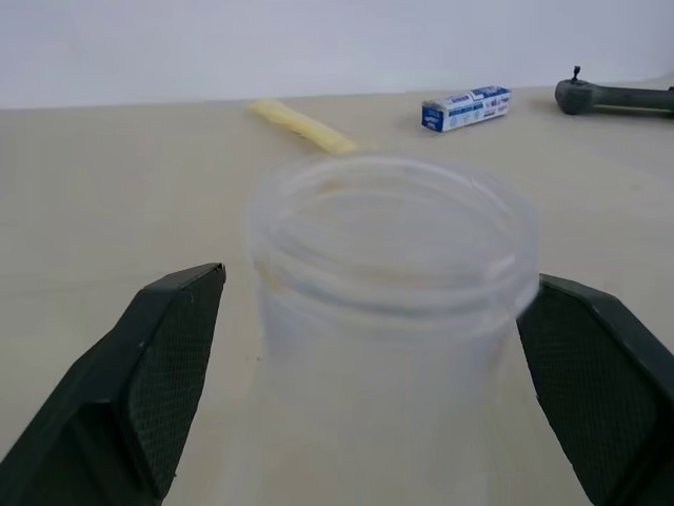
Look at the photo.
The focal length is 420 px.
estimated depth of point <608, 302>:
7.4 centimeters
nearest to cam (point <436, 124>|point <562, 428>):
point <562, 428>
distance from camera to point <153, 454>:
6.3 centimeters
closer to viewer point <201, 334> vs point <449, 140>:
point <201, 334>
